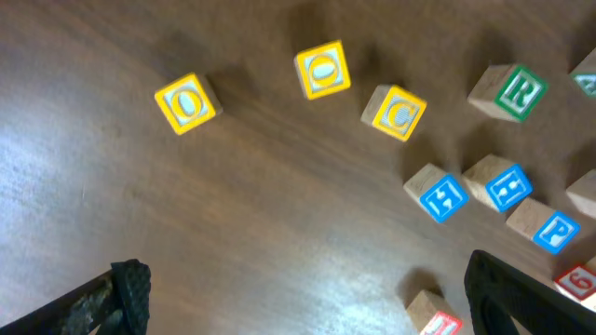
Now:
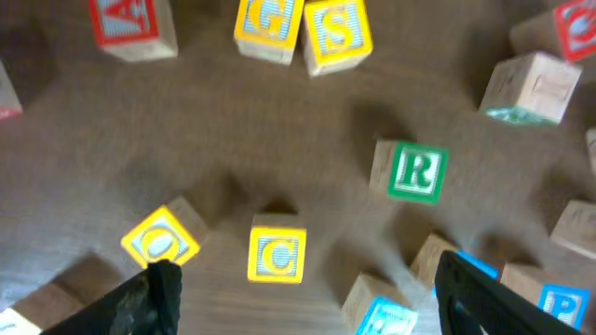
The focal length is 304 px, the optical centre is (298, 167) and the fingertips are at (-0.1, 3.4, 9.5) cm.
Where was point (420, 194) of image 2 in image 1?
[514, 111]
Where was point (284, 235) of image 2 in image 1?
[411, 101]
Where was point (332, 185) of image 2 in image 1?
[441, 89]
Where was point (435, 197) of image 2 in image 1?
[522, 117]
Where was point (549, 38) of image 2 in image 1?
out of view
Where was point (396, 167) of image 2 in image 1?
[509, 83]
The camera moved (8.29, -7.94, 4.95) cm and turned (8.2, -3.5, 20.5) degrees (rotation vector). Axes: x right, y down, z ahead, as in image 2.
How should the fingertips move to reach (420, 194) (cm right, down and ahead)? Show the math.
Match in image 1: (514, 111)
Lens distortion: small
Without the rotation = (514, 111) rotated by (-8.2, 3.5, -20.5) degrees = (508, 77)
Disparity in y = 77 - 194 = -117 px
Pixels from centre = 77 - 167 = -90 px
Depth = (focal length * move down - pixels from centre * move ahead) / disparity = (304 * (-7.94) - (-90) * 4.95) / (-117) = (-2413.76 - (-445.5)) / (-117) = -1968.26 / (-117) = 16.8 cm
Right of the camera = (x - centre x) * depth / focal length = (420 - 298) * 16.8 / 304 = 6.7 cm
Down from the camera = (y - centre y) * depth / focal length = (194 - 167) * 16.8 / 304 = 1.5 cm
From the fingertips = (right, down, depth) - fingertips = (6.7, 1.5, 16.8) - (-0.1, 3.4, 9.5) = (6.8, -1.9, 7.3) cm
Between the fingers? no
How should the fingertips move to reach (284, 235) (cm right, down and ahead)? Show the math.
Match in image 1: (411, 101)
Lens distortion: small
Without the rotation = (411, 101) rotated by (-8.2, 3.5, -20.5) degrees = (406, 106)
Disparity in y = 106 - 235 = -129 px
Pixels from centre = 106 - 167 = -61 px
Depth = (focal length * move down - pixels from centre * move ahead) / disparity = (304 * (-7.94) - (-61) * 4.95) / (-129) = (-2413.76 - (-301.95)) / (-129) = -2111.81 / (-129) = 16.4 cm
Right of the camera = (x - centre x) * depth / focal length = (284 - 298) * 16.4 / 304 = -0.8 cm
Down from the camera = (y - centre y) * depth / focal length = (235 - 167) * 16.4 / 304 = 3.7 cm
From the fingertips = (right, down, depth) - fingertips = (-0.8, 3.7, 16.4) - (-0.1, 3.4, 9.5) = (-0.7, 0.3, 6.9) cm
Between the fingers? no
